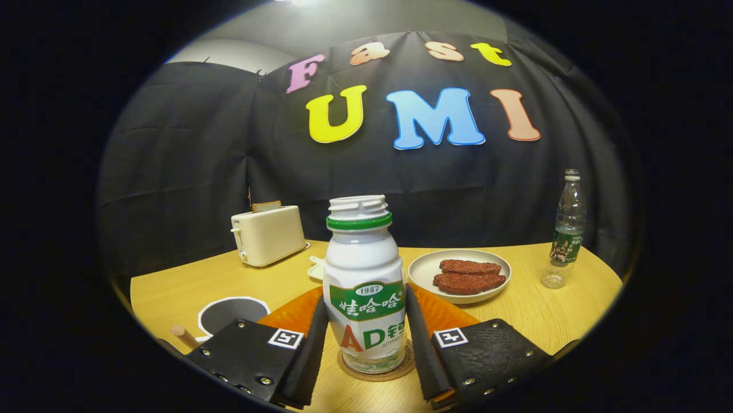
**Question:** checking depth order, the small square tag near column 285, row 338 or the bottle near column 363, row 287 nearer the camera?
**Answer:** The small square tag.

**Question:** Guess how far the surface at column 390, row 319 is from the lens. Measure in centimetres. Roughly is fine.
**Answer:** Approximately 10 cm.

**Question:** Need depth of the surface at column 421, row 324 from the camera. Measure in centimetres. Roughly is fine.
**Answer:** Approximately 8 cm.

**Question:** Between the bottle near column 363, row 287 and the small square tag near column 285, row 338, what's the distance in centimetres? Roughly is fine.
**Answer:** Approximately 5 cm.

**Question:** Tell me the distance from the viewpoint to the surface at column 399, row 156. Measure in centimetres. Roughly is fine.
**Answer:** Approximately 71 cm.

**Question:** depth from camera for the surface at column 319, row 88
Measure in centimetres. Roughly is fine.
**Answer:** Approximately 79 cm.

